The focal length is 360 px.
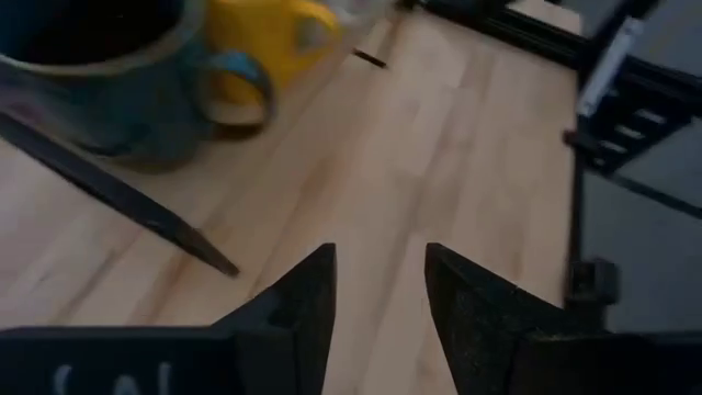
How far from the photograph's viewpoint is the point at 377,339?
1.194 feet

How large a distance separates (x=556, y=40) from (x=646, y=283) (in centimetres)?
131.6

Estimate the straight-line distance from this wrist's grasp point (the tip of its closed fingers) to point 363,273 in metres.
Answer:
0.290

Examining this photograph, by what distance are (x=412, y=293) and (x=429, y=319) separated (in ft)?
0.106

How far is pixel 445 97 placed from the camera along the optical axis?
54.2 centimetres

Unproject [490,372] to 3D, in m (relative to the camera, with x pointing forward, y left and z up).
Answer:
(0.069, -0.027, -0.033)

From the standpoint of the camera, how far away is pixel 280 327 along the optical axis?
6.0 centimetres

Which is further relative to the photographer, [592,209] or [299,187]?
[592,209]

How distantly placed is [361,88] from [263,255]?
28.3 centimetres

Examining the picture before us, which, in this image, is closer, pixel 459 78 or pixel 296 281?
pixel 296 281

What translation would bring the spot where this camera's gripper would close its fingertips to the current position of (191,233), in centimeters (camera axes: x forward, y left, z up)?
(11.5, 11.3, -0.1)

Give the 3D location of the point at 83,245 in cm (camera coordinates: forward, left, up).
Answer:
(35.4, 27.1, -4.4)

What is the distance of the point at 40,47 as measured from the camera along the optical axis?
0.171 metres

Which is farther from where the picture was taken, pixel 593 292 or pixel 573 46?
pixel 573 46

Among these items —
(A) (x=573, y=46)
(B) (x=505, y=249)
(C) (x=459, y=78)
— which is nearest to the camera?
(B) (x=505, y=249)

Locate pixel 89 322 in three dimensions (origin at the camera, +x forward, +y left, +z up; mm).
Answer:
(324, 244, -112)

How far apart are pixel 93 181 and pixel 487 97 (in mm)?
529

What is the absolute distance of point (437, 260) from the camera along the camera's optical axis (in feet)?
0.311

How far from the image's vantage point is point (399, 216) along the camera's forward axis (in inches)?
17.06

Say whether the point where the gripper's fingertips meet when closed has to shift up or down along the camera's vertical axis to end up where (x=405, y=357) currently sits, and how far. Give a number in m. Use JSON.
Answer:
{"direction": "down", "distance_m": 0.140}

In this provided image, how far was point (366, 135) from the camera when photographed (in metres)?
0.481

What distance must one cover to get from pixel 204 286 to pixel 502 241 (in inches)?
13.75

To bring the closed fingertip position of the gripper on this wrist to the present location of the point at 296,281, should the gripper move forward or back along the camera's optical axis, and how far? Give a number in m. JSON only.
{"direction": "back", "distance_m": 0.030}

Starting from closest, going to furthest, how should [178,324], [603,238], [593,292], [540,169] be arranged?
[178,324] → [593,292] → [540,169] → [603,238]

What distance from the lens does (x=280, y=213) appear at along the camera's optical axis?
1.338 ft

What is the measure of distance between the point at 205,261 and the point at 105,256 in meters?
0.097

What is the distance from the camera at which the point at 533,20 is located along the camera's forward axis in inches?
25.55
